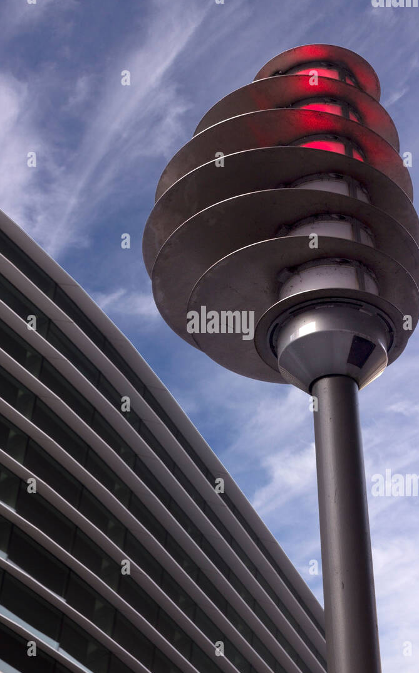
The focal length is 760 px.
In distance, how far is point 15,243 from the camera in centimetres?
2290

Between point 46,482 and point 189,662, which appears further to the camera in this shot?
point 189,662

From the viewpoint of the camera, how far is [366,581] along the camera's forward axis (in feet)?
12.8

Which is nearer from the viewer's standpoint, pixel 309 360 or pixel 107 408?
pixel 309 360

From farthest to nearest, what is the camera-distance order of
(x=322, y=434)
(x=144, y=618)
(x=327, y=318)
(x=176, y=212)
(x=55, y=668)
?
(x=144, y=618) → (x=55, y=668) → (x=176, y=212) → (x=327, y=318) → (x=322, y=434)

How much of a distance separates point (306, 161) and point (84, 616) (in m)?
16.9

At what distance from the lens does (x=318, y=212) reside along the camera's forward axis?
5.65 metres

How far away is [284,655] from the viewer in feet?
105

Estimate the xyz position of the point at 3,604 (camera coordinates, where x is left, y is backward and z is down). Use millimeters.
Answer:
(4699, -17320, 6113)

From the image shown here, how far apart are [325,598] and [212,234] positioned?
300 cm

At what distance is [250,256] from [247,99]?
72.3 inches

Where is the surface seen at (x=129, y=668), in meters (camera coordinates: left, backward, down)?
(2.25, -21.23, 9.30)

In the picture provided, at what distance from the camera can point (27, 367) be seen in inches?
836

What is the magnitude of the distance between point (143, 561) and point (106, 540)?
2663 millimetres

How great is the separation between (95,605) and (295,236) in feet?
59.1

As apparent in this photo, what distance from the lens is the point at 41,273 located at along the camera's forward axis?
23.7 meters

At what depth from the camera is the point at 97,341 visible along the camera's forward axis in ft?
83.5

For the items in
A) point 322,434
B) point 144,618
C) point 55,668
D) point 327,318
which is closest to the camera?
point 322,434

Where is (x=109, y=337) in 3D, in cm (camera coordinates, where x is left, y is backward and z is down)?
(338, -2596, 2)

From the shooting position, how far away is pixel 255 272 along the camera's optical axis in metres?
5.71

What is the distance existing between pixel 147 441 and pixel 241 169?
2097 centimetres

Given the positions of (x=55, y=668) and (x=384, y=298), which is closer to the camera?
(x=384, y=298)

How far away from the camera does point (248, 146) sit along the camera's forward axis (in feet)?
20.5
